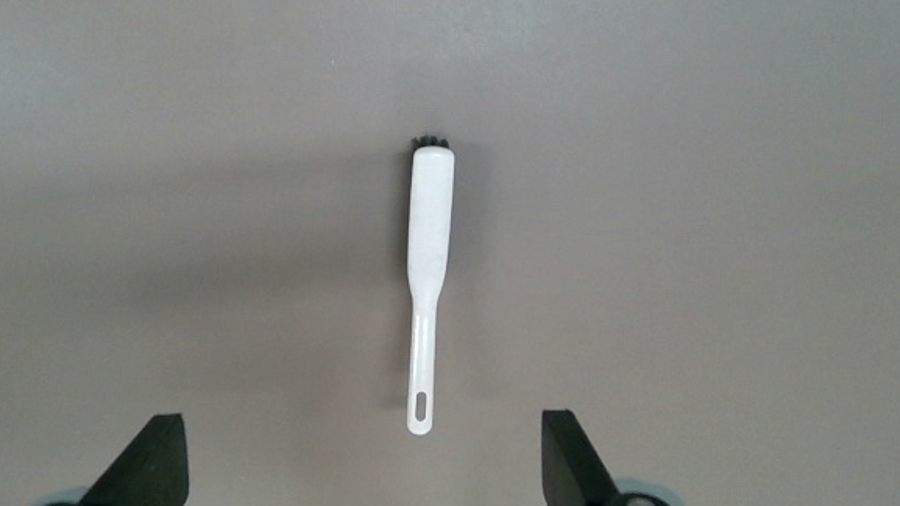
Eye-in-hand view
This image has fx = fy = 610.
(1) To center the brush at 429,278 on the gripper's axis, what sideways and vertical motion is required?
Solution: Right: 3.9cm and down: 6.4cm
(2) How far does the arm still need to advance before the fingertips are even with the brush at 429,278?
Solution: 42.2cm
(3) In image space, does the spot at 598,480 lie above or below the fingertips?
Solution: Below
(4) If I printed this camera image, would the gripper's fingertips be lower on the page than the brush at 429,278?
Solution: Yes
